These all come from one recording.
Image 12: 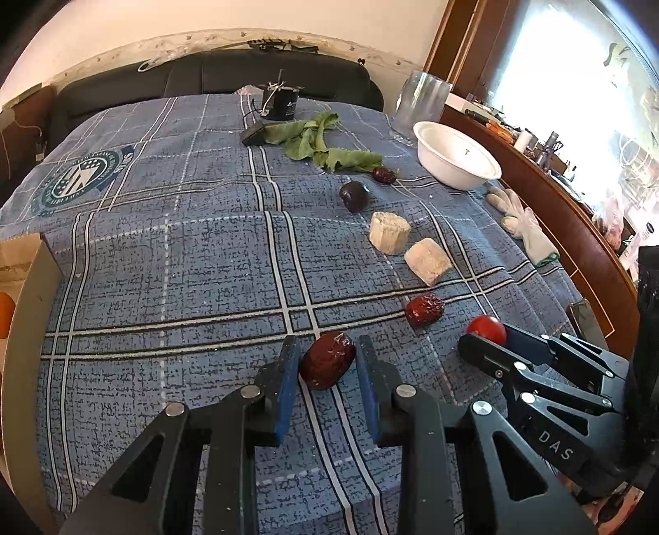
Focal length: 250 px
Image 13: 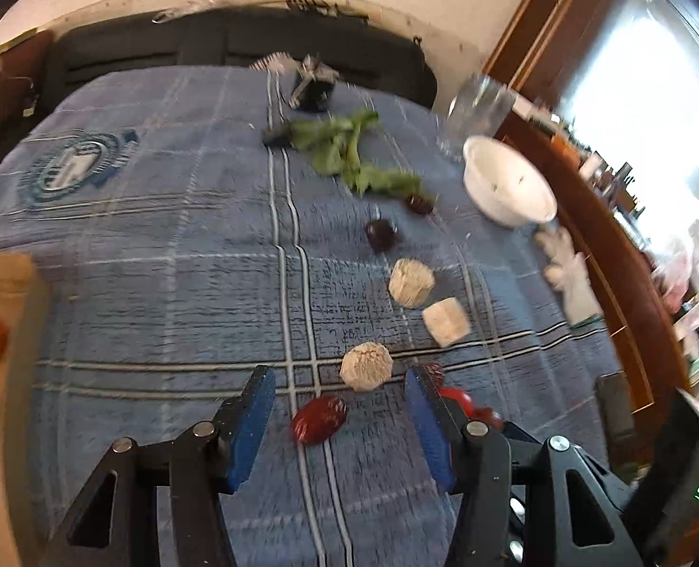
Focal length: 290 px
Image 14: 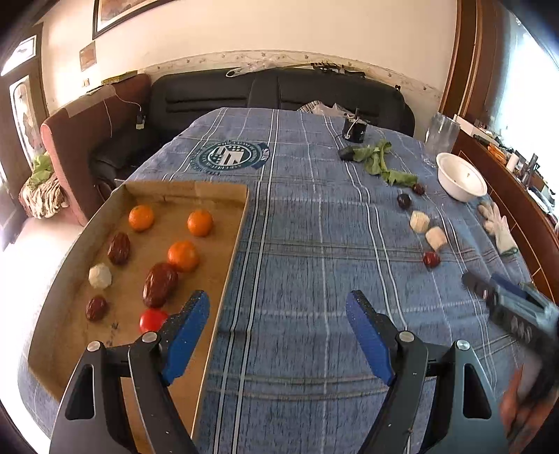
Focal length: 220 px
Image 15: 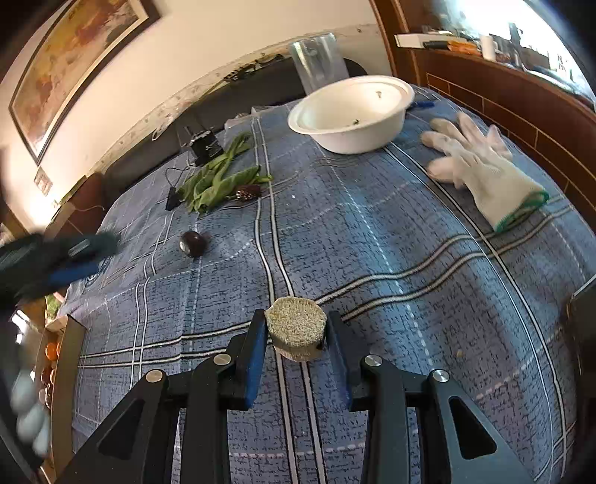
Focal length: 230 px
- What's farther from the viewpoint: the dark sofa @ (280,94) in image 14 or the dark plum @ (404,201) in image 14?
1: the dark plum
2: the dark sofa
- 2
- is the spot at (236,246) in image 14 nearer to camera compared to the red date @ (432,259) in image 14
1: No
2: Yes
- 2
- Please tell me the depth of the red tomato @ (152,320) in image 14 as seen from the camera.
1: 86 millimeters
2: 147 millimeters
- 2
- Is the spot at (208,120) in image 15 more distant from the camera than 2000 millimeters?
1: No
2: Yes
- 1
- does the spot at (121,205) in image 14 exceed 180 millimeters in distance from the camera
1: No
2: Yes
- 2
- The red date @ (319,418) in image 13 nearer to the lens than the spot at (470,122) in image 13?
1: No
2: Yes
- 2
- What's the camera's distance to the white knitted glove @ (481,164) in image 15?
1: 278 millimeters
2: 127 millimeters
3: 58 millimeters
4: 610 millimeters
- 2
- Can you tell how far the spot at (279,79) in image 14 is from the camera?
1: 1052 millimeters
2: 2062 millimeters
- 1
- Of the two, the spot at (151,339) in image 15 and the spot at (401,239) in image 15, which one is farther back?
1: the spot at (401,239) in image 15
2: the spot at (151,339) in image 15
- 2
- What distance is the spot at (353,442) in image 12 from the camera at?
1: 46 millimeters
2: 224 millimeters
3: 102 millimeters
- 3
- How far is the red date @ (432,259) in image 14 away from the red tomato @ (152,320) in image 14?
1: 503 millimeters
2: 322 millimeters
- 2
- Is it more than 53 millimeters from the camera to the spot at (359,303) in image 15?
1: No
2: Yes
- 2
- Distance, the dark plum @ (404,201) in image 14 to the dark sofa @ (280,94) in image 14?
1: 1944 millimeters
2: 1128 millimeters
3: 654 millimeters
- 2
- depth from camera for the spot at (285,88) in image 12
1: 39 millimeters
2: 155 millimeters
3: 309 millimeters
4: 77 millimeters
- 3
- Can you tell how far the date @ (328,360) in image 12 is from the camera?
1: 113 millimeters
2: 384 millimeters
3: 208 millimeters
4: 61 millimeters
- 1
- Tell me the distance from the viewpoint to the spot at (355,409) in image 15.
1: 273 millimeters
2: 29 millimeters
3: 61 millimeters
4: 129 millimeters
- 3
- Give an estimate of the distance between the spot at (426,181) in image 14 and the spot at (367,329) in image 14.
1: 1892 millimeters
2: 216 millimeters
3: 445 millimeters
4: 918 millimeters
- 3
